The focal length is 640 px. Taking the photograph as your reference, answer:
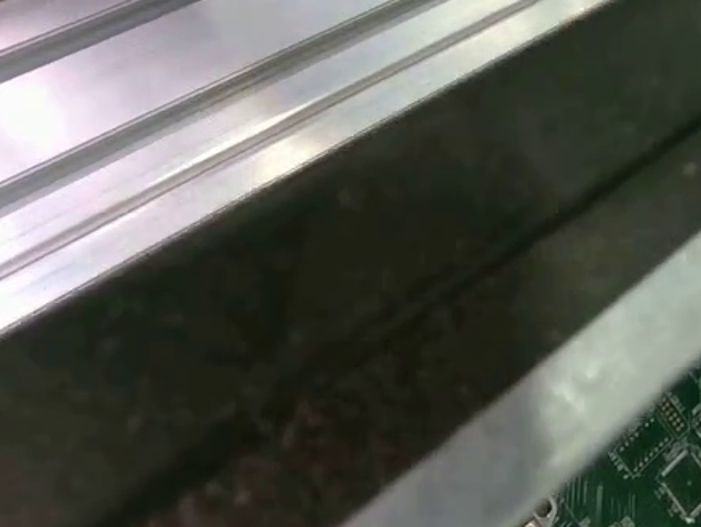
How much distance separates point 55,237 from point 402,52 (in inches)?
5.41

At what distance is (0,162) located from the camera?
197 mm

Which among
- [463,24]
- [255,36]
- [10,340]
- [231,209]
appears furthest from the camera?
[463,24]

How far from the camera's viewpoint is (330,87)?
0.751 ft

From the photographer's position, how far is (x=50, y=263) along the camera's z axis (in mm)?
191

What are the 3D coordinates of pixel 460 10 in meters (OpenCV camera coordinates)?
(0.043, -0.099, 0.251)

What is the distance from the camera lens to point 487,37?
9.80 inches

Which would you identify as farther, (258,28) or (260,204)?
(258,28)

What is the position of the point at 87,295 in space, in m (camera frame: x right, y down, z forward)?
(-0.078, 0.010, 0.190)

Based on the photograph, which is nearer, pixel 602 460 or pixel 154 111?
pixel 602 460

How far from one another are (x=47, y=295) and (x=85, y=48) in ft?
0.275

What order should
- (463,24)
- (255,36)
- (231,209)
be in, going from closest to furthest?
1. (231,209)
2. (255,36)
3. (463,24)

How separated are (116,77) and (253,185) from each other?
5.7 cm

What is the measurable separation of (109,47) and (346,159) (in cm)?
8.6

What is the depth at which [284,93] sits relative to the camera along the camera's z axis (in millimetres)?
224

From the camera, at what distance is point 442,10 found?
0.819 feet

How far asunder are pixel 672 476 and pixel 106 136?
208 mm

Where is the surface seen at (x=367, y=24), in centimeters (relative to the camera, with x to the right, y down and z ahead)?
(0.6, -8.9, 24.0)

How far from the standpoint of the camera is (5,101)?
0.203 m

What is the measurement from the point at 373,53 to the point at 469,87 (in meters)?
0.038

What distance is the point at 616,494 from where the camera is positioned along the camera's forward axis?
0.602ft

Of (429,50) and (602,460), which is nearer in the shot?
(602,460)

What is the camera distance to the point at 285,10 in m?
0.234
